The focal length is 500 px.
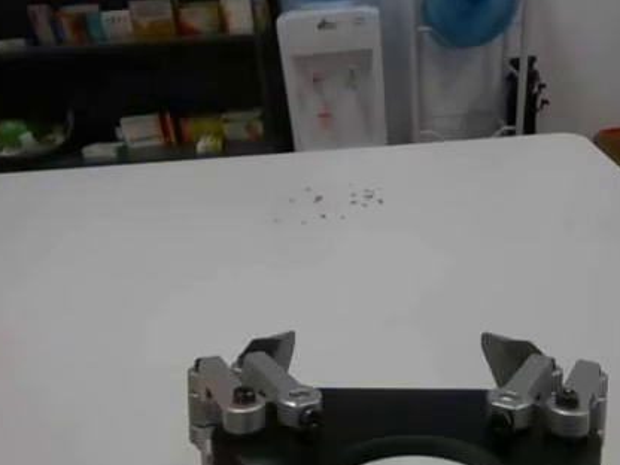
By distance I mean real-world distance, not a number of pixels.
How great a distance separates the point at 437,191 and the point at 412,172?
6.0cm

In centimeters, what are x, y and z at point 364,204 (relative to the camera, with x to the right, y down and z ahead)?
(5.8, -2.9, 51.4)

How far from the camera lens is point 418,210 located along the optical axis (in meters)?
0.49

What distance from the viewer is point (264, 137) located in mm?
1800

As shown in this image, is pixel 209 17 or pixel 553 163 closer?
pixel 553 163

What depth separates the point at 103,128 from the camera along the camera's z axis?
1995mm

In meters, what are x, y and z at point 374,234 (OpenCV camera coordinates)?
(0.061, 0.002, 0.458)

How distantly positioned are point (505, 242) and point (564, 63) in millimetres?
1591

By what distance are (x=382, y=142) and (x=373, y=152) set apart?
0.94 meters

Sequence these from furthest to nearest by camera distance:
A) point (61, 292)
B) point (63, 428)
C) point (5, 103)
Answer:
point (5, 103)
point (61, 292)
point (63, 428)

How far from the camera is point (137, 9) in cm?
168.1

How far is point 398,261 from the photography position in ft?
1.35

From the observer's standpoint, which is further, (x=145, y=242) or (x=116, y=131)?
(x=116, y=131)

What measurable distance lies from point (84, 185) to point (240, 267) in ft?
1.08

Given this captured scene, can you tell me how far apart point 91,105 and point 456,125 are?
1.38 m

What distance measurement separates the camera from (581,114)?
5.751ft

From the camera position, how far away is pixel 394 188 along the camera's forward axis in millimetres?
537

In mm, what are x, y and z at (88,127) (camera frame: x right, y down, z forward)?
(-844, -405, 1999)

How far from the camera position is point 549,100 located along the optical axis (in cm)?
174.6

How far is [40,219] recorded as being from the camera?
59.0 centimetres

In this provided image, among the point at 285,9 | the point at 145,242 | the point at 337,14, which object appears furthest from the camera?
the point at 285,9

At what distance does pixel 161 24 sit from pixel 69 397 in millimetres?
1601
